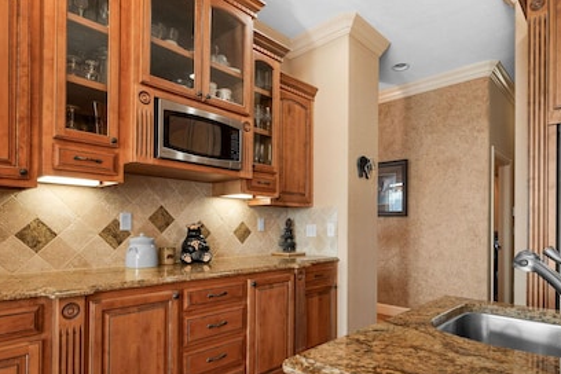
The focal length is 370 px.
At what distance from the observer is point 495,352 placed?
74 cm

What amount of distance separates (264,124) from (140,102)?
1058 millimetres

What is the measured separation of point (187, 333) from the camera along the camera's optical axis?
1.98m

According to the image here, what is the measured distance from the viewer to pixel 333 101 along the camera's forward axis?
128 inches

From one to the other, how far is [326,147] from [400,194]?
5.88 ft

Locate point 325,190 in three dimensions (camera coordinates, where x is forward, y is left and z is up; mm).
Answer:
(3213, -397, -41)

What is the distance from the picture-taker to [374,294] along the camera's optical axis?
328 cm

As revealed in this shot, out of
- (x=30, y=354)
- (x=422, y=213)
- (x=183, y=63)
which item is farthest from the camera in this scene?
(x=422, y=213)

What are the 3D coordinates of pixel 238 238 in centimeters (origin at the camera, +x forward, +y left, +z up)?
(306, 35, -44)

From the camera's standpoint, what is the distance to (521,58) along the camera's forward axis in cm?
258

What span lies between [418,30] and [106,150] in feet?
9.22

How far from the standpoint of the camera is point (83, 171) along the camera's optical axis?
1.89 metres

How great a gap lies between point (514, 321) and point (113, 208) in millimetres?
2192

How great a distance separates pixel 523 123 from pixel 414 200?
2119 mm

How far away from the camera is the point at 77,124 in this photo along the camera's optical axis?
1.93 m

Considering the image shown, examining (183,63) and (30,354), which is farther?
(183,63)

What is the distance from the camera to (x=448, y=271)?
4073 millimetres

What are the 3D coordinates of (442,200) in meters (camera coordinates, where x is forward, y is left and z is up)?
(4.23, -1.90, -0.16)

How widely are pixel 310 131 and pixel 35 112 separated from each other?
6.76 feet

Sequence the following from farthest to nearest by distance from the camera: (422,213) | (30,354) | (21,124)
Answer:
(422,213), (21,124), (30,354)

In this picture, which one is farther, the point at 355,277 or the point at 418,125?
the point at 418,125

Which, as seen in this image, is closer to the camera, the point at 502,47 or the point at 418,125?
the point at 502,47

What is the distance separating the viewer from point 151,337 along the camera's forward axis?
6.01ft
